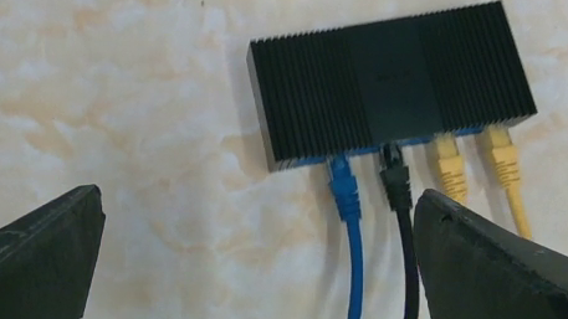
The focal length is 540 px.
Were the yellow plug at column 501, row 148 moved across to the gripper's other side, would it appear right of the gripper in the image? Answer: no
Suppose a robot drags the yellow plug a little to the left. Relative to the image, is that toward the centre or away from the centre? Answer: toward the centre
